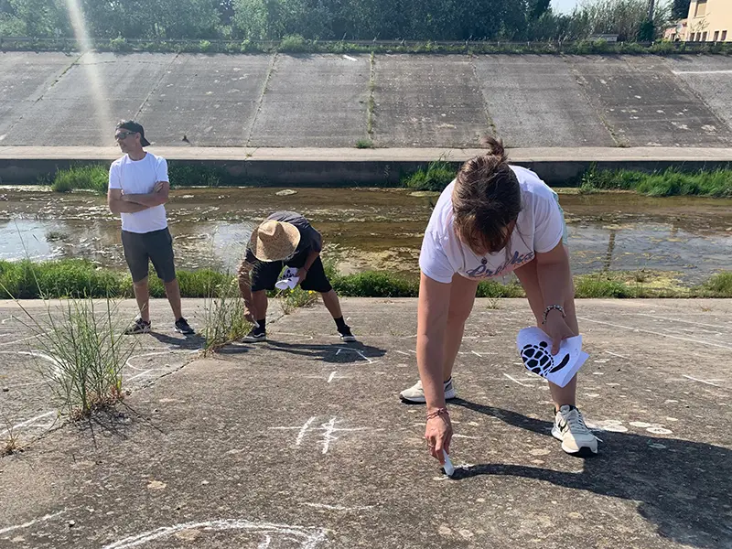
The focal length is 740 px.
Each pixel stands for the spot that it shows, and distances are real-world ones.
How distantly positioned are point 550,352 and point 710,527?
88cm

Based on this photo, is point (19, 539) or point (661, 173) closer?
point (19, 539)

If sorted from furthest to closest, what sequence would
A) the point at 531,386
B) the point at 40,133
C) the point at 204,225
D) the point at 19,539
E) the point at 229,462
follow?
1. the point at 40,133
2. the point at 204,225
3. the point at 531,386
4. the point at 229,462
5. the point at 19,539

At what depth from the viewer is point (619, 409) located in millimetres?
4008

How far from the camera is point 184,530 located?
108 inches

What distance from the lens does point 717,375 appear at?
4.77 m

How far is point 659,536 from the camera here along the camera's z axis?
106 inches

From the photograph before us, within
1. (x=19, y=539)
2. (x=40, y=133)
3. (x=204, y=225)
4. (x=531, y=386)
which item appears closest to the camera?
(x=19, y=539)

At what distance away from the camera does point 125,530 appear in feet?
8.95

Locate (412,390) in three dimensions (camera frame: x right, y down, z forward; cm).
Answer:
(26, 64, 411)

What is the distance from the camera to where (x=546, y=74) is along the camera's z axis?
27.8m

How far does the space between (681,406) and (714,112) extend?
2415 cm

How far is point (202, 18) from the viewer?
113ft

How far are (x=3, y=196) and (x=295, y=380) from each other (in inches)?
644

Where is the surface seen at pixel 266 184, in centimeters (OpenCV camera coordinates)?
(-263, -239, 1972)

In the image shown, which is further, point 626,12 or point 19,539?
point 626,12

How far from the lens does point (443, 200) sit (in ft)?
10.3

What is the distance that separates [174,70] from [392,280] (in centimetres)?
2159

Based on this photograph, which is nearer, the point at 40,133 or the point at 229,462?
the point at 229,462

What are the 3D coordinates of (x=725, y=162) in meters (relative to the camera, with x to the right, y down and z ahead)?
(9.66, -3.01, 20.02)

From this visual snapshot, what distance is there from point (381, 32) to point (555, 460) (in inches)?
1285

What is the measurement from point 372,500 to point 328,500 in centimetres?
18

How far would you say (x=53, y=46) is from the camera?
1203 inches
